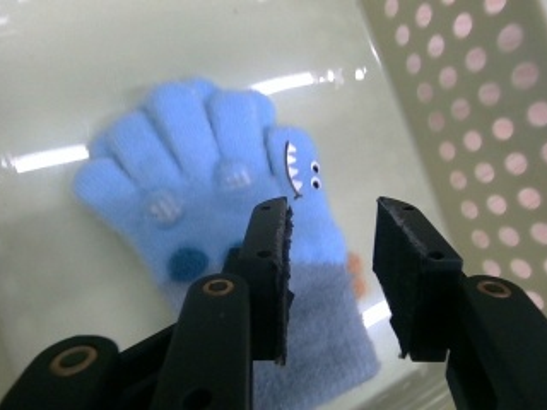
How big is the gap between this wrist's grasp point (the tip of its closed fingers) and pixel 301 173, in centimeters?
4.7

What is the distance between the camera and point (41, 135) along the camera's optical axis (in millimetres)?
151

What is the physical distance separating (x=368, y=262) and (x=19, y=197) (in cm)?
14.8

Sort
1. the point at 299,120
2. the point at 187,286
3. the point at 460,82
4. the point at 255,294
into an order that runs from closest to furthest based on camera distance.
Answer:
the point at 255,294
the point at 187,286
the point at 460,82
the point at 299,120

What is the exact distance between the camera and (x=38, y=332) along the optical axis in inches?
5.57

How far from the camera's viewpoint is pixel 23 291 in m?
0.141

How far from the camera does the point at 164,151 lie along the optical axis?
144mm

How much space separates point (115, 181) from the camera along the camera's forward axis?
0.140 meters

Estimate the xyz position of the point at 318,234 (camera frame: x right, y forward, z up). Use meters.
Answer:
(0.018, 0.148, -0.012)

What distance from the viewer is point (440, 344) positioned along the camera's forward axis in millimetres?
76

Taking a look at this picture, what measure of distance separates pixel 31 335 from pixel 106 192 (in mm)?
59

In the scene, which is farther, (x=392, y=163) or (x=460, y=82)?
(x=392, y=163)

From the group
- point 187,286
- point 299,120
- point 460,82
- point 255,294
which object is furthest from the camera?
point 299,120

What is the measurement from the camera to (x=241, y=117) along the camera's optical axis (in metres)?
0.156

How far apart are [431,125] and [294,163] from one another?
75 mm

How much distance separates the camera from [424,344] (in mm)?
77

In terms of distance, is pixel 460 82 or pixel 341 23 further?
pixel 341 23

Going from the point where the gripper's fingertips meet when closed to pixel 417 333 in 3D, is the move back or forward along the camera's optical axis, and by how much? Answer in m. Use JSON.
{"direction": "back", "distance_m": 0.036}

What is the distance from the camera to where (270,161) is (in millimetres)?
154

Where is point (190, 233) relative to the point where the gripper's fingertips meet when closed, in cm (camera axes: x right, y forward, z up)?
(-4.8, 2.3, -0.3)

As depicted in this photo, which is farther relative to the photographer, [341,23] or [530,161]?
[341,23]

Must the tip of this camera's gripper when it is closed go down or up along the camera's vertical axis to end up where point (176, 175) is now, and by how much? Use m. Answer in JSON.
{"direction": "up", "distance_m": 0.019}

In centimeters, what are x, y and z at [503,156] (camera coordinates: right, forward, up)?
(9.5, 14.6, 2.0)

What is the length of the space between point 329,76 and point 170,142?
0.293 feet

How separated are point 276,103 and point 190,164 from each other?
0.057 metres

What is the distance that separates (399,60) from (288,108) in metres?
0.062

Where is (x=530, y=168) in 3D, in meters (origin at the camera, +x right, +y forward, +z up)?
(0.101, 0.137, 0.014)
